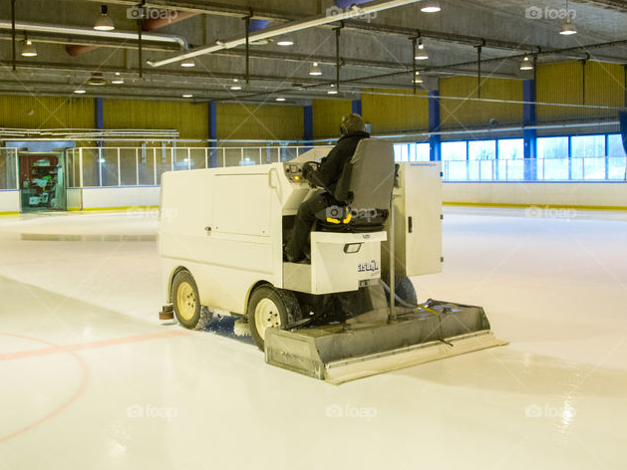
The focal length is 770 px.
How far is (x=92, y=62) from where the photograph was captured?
76.9 ft

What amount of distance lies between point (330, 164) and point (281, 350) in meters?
1.60

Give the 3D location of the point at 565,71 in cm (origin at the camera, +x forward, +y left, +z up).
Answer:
(3268, -1074, 698)

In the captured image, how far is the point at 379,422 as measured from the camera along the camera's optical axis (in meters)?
5.00

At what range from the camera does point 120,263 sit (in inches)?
562

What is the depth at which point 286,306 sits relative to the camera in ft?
21.8

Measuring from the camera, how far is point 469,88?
36357 mm

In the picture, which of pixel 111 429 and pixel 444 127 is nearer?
pixel 111 429

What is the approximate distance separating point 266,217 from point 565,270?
7071 millimetres

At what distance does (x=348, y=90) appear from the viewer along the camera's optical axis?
3793 centimetres

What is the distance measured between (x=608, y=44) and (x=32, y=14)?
54.7 ft

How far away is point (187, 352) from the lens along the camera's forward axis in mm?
7165

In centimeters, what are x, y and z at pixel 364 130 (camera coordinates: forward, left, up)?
(630, -42, 85)

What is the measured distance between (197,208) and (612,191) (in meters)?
24.7

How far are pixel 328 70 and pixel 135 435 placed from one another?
28286 millimetres

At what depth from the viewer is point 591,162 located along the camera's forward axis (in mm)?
29982

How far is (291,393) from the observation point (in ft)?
18.7

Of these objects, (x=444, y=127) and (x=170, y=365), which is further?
(x=444, y=127)

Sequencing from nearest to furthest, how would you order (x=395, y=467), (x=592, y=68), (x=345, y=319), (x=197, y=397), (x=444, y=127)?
1. (x=395, y=467)
2. (x=197, y=397)
3. (x=345, y=319)
4. (x=592, y=68)
5. (x=444, y=127)

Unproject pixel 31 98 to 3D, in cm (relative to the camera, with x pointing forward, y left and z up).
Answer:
(3821, 1380, 671)

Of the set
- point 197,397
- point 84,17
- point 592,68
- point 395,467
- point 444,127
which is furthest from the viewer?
point 444,127

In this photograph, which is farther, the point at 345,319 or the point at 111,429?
the point at 345,319

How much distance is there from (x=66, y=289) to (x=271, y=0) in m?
8.01
